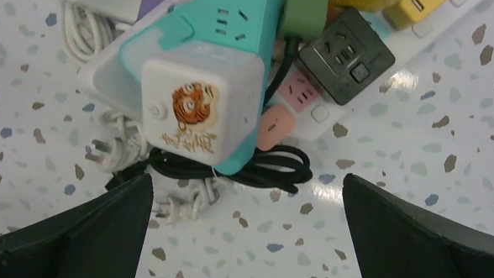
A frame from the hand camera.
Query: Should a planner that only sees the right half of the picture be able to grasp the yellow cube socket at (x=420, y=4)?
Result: Yes
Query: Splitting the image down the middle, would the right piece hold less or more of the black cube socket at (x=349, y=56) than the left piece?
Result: More
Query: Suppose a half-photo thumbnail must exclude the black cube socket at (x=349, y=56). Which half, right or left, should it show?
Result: Left
